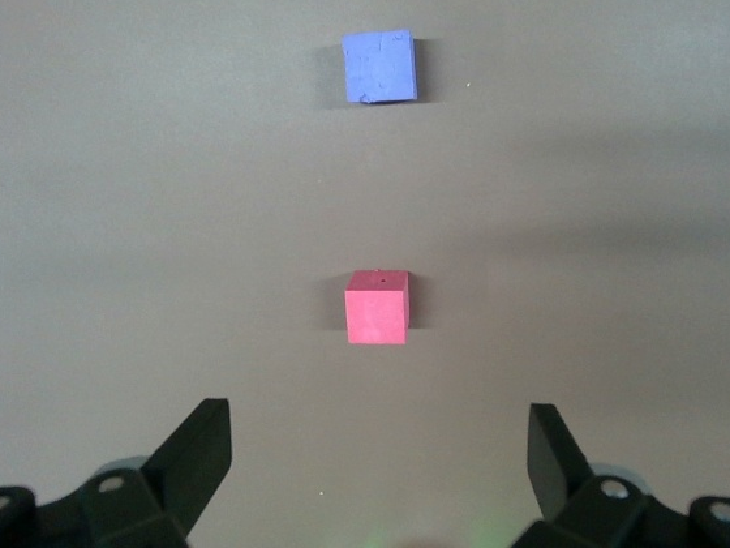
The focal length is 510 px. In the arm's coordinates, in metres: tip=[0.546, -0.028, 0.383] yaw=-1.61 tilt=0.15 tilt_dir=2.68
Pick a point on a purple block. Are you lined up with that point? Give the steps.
Purple block: at (379, 72)
Spot straight below the gripper: (425, 216)
Gap right in the image: about -0.036 m
Gap up in the image: about 0.143 m
Image right, in the arm's axes = (cos(yaw), sin(yaw)) = (cos(-1.61), sin(-1.61)) = (-0.039, -0.999)
Image up, in the arm's axes = (-sin(yaw), cos(yaw)) = (0.999, -0.039)
Move = gap right * image right + gap up * image up = -0.036 * (-0.039, -0.999) + 0.143 * (0.999, -0.039) = (0.144, 0.030) m
New position = tip + move = (0.546, -0.028) + (0.144, 0.030) = (0.690, 0.002) m
Length of the move = sqrt(0.144^2 + 0.030^2) = 0.147 m
Lined up (within 0.02 m)? 0.147 >= 0.02, so no
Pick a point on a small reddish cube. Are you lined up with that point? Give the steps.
Small reddish cube: at (377, 292)
Spot straight below the gripper: (425, 216)
Gap right in the image: about -0.046 m
Gap up in the image: about -0.068 m
Image right, in the arm's axes = (cos(yaw), sin(yaw)) = (cos(-1.61), sin(-1.61)) = (-0.039, -0.999)
Image up, in the arm's axes = (-sin(yaw), cos(yaw)) = (0.999, -0.039)
Move = gap right * image right + gap up * image up = -0.046 * (-0.039, -0.999) + (-0.068) * (0.999, -0.039) = (-0.066, 0.049) m
New position = tip + move = (0.546, -0.028) + (-0.066, 0.049) = (0.480, 0.021) m
Length of the move = sqrt((-0.066)^2 + 0.049^2) = 0.082 m
Lined up (within 0.02 m)? 0.082 >= 0.02, so no
